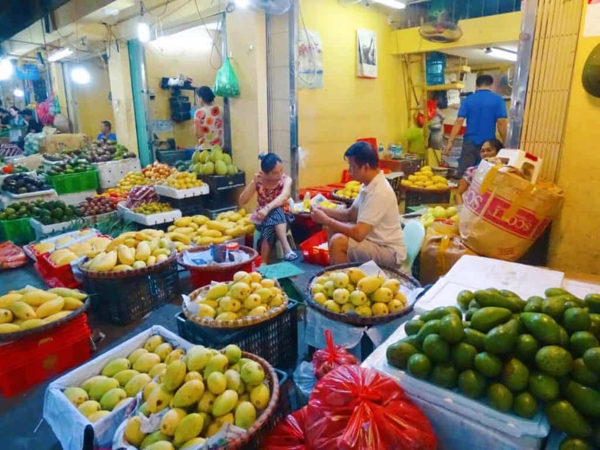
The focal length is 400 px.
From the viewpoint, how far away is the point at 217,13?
16.5ft

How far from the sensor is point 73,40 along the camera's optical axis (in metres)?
7.63

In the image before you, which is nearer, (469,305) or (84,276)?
(469,305)

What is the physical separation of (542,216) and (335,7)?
4691mm

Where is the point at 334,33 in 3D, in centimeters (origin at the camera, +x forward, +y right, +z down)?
(597, 52, -287)

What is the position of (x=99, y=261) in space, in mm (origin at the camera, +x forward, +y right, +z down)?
(2953, -1486, 267)

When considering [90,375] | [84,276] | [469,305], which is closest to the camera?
[469,305]

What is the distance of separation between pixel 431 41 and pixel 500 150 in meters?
4.61

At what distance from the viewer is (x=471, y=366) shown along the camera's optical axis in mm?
1281

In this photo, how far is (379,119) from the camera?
7359 millimetres

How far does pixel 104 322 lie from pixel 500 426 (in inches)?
114

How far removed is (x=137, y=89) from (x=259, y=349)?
6.25 m

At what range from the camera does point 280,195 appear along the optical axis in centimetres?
407

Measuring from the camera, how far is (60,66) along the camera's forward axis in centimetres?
962

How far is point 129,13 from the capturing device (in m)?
6.26

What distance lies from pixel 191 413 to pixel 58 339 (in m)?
1.44

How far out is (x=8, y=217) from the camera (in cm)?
480

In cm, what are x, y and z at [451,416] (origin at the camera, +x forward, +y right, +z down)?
(129, 49, 62)

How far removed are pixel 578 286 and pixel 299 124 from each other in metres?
4.43

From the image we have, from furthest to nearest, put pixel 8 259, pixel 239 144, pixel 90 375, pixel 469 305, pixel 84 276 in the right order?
1. pixel 239 144
2. pixel 8 259
3. pixel 84 276
4. pixel 90 375
5. pixel 469 305

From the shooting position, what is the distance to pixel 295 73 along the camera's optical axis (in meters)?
4.83

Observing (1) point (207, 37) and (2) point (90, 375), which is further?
(1) point (207, 37)
